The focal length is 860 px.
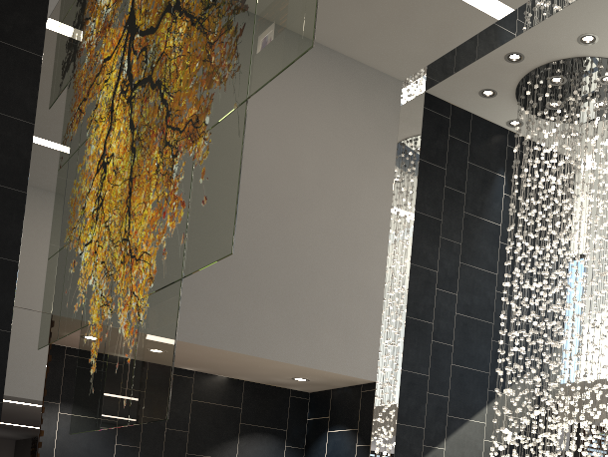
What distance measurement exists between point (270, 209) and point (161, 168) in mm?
4383

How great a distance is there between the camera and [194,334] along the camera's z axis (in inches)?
302

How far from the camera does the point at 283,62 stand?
3.14m

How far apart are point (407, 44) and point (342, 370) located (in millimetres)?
3148

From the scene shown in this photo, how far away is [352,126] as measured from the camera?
9.12m

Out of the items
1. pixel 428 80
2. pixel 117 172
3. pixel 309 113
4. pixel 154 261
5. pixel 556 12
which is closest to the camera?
pixel 154 261

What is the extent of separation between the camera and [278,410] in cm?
936

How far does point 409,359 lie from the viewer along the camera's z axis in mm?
8831

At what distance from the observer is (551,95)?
373 inches

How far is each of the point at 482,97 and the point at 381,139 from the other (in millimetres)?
1266

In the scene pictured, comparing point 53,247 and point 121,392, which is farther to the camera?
point 53,247

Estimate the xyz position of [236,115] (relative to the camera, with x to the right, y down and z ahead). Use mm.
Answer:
(-242, -391, 3393)

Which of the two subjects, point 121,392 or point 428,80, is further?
point 428,80

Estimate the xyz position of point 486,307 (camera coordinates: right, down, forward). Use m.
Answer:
(2.02, 0.84, 9.55)

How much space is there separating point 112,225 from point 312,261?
414 cm

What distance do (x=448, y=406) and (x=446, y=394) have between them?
129mm

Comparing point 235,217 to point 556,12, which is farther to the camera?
point 556,12

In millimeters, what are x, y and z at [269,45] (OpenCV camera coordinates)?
(-113, -602, 3269)

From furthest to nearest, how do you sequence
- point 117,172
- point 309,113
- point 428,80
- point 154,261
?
1. point 428,80
2. point 309,113
3. point 117,172
4. point 154,261

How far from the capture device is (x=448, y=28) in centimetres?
864

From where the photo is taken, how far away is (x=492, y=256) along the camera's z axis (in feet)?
32.0

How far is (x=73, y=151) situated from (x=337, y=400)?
4.55 meters

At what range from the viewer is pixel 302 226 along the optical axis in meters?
8.54
